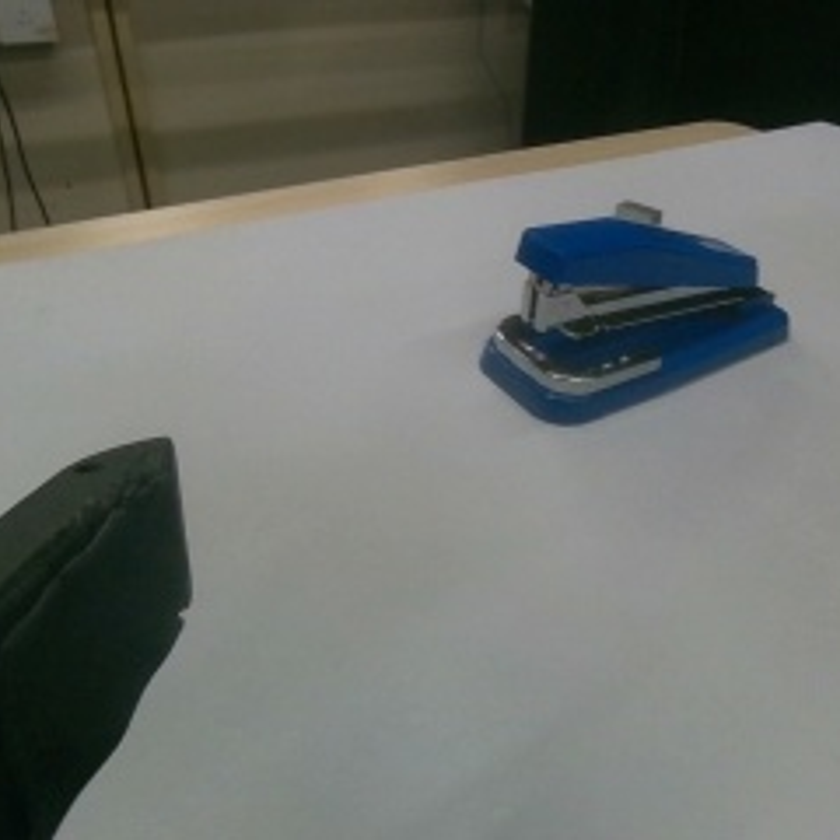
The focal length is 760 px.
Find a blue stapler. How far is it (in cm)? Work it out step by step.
Pixel: (649, 309)
Endpoints: (484, 354), (745, 253)
Size in the image = √((745 − 484)² + (354 − 253)²) = 280 px
Real size ≈ 11.5 cm
Distance from the camera = focal length × real size / size in the image = 760 × 11.5 / 280 = 31.2 cm
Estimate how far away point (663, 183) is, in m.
0.487
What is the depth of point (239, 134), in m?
1.459
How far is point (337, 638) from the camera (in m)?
0.193
